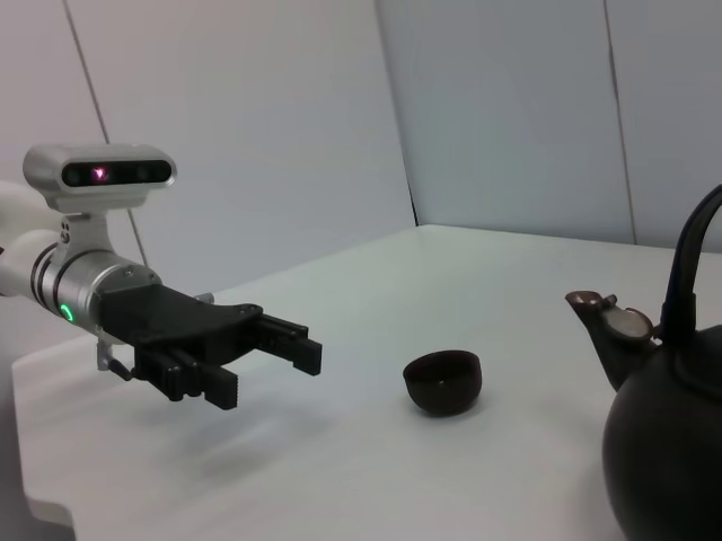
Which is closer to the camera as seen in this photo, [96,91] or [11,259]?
[11,259]

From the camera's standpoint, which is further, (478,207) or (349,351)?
(478,207)

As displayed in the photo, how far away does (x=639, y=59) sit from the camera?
2.155 ft

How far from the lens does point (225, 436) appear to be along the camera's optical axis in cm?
48.1

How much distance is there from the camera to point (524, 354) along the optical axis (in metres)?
0.513

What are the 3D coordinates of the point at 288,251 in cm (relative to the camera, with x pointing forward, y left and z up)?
(95.2, 11.2, 2.8)

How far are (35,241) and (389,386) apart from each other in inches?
11.25

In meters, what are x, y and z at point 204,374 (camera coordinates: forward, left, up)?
(0.378, 0.090, -0.057)

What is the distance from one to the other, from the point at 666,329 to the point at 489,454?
151mm

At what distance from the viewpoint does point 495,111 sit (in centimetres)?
83.9

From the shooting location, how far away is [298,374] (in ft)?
1.849

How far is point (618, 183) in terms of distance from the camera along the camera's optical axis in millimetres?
725

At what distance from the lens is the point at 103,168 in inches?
17.33

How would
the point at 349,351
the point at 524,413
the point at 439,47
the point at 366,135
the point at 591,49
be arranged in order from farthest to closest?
1. the point at 366,135
2. the point at 439,47
3. the point at 591,49
4. the point at 349,351
5. the point at 524,413

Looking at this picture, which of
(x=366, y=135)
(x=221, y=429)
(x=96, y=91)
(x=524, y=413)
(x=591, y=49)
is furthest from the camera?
(x=366, y=135)

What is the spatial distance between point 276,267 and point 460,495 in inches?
24.63

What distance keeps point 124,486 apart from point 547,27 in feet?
1.982

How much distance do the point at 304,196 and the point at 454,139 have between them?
0.220m

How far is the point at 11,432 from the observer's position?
750mm

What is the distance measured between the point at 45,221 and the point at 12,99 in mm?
289

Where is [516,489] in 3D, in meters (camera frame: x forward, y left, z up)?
(0.354, -0.076, -0.112)

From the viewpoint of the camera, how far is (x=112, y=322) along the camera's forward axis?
445mm

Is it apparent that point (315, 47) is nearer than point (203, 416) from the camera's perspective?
No
